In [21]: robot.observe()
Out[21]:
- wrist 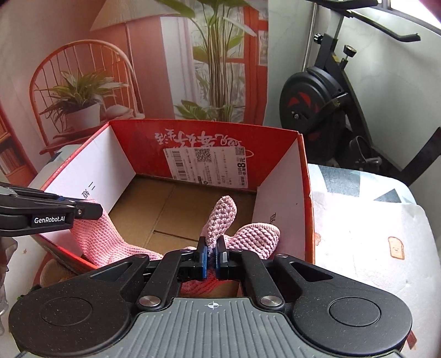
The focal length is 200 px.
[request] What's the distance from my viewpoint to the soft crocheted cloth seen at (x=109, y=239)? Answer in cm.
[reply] Roughly 20.1 centimeters
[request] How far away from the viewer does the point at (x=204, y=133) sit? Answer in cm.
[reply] Roughly 28.1 centimeters
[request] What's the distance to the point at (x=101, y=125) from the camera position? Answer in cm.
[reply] Roughly 65.7 centimeters
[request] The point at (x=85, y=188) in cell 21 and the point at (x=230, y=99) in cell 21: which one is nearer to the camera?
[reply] The point at (x=85, y=188) in cell 21
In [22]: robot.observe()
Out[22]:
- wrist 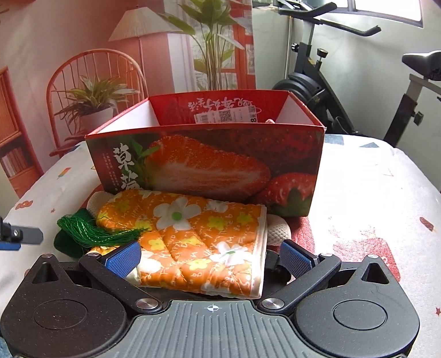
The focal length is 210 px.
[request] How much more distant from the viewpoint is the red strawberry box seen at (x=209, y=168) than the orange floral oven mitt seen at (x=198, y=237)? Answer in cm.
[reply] Roughly 4.7 centimeters
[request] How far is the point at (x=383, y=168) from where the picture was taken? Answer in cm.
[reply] Roughly 37.7 centimeters
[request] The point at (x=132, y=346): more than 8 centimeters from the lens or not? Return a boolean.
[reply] False
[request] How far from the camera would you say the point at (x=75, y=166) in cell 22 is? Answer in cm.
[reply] Roughly 46.8 centimeters
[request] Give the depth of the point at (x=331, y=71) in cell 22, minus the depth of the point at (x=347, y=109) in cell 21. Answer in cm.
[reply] 40.3 centimeters
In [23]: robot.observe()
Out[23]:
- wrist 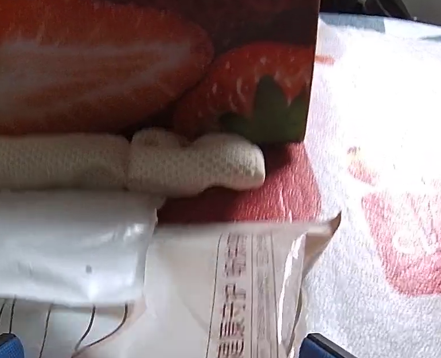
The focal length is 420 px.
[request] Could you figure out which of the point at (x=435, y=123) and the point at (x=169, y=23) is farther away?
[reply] The point at (x=435, y=123)
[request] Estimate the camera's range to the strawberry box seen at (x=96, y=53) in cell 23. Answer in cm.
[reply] Roughly 23.4 centimeters
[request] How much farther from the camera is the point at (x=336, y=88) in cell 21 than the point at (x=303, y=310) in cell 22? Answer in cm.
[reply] 59.1 centimeters
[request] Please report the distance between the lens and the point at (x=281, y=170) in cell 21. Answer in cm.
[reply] Roughly 25.8 centimeters
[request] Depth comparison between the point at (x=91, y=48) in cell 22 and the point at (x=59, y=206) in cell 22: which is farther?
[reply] The point at (x=91, y=48) in cell 22
